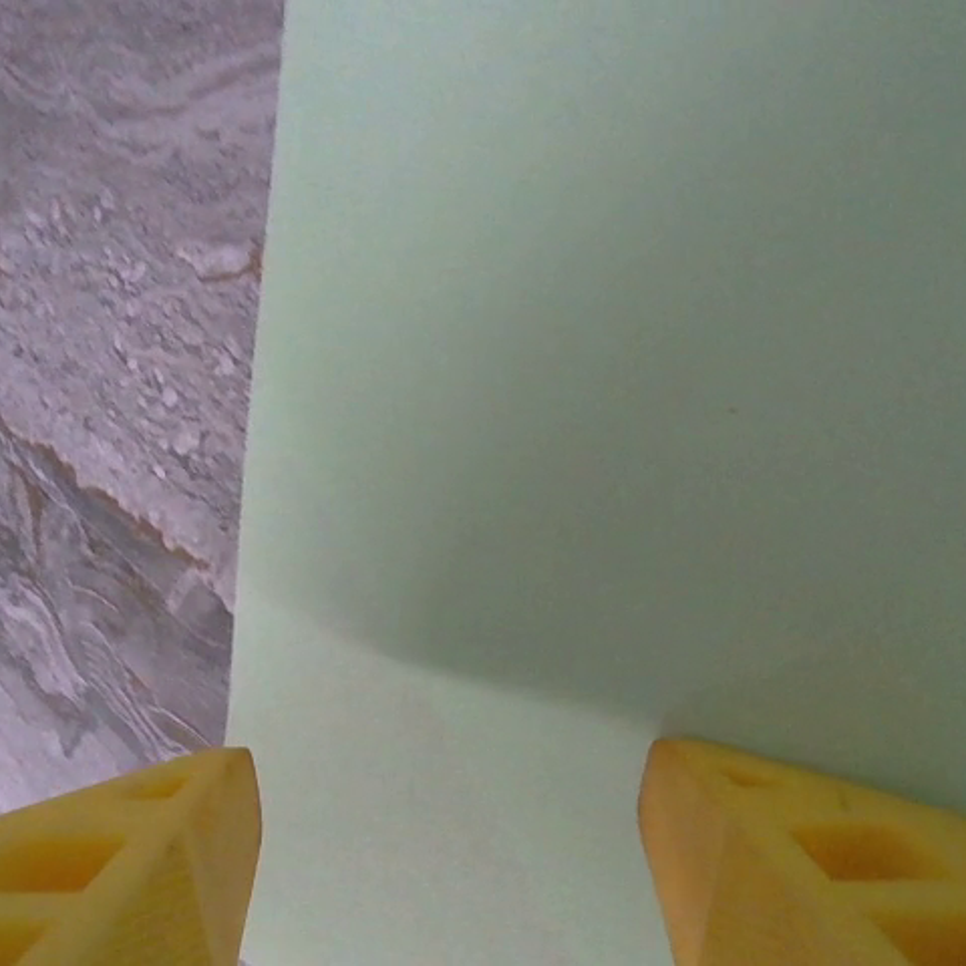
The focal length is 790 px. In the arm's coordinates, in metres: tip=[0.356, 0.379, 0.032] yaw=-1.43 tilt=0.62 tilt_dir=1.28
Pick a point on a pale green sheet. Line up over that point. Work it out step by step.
Pale green sheet: pixel (673, 413)
Where the gripper would land: (504, 739)
Offset right in the image ≈ 0.020 m
Offset up in the image ≈ 0.044 m
Image right, in the arm's axes = (cos(yaw), sin(yaw)) = (cos(-1.43), sin(-1.43)) = (0.140, -0.990)
Image up, in the arm's axes = (-sin(yaw), cos(yaw)) = (0.990, 0.140)
Move = offset right * image right + offset up * image up = 0.020 * (0.140, -0.990) + 0.044 * (0.990, 0.140) = (0.046, -0.014) m
New position = tip + move = (0.356, 0.379) + (0.046, -0.014) = (0.402, 0.365) m
Length of the move = sqrt(0.046^2 + (-0.014)^2) = 0.048 m
Already lined up (within 0.02 m)? 0.048 >= 0.02, so no
